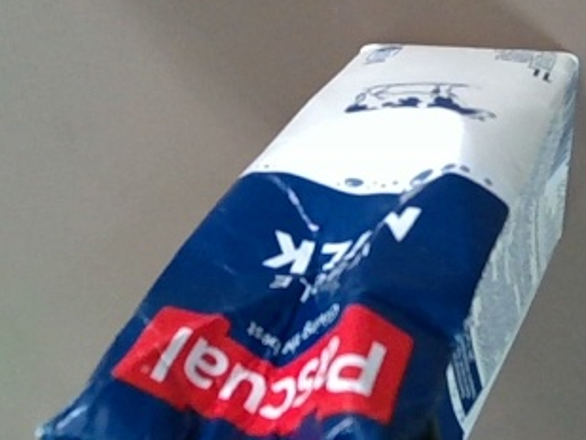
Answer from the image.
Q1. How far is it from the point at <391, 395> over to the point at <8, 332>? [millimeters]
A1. About 377 mm apart.

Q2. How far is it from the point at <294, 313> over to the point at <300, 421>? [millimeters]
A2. About 32 mm apart.

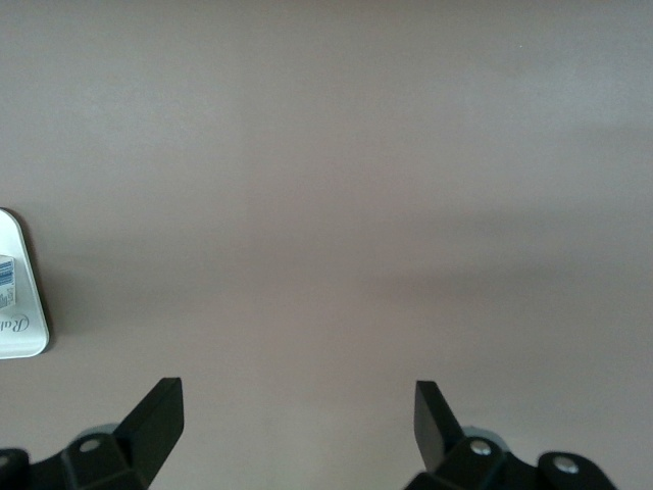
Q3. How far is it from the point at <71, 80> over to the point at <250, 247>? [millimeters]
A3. About 306 mm apart.

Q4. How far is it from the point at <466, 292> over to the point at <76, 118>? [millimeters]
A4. About 574 mm apart.

